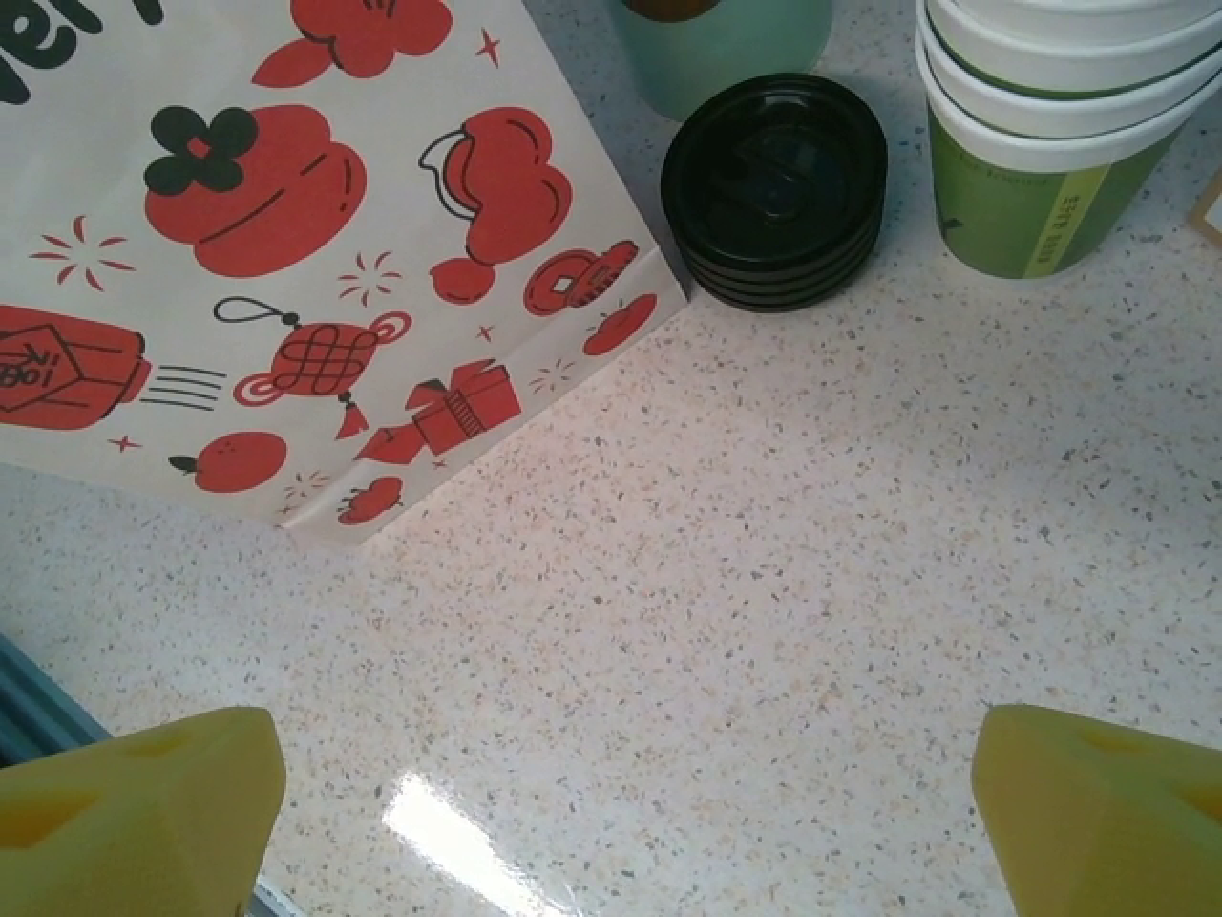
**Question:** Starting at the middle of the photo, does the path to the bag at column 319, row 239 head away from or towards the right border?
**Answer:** away from

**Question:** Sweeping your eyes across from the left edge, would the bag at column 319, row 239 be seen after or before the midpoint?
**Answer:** before

